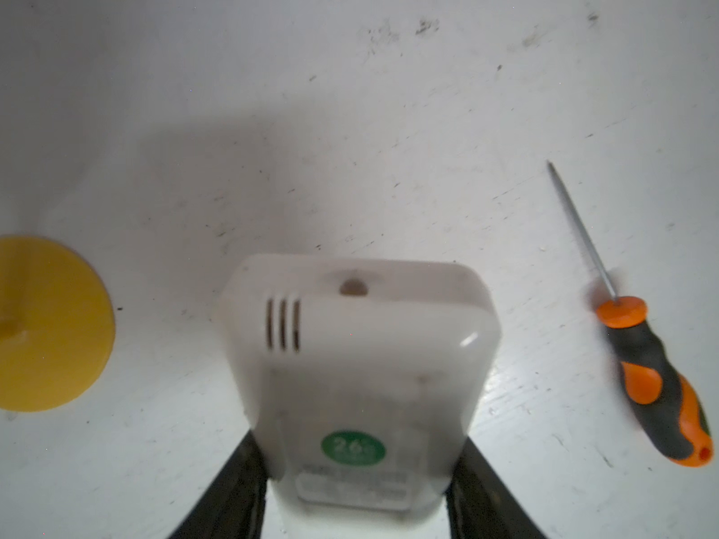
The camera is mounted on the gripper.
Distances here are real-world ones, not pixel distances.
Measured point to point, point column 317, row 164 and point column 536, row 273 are 12 cm apart.
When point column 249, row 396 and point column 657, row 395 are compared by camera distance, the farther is point column 657, row 395.
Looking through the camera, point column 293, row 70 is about 14 cm away.
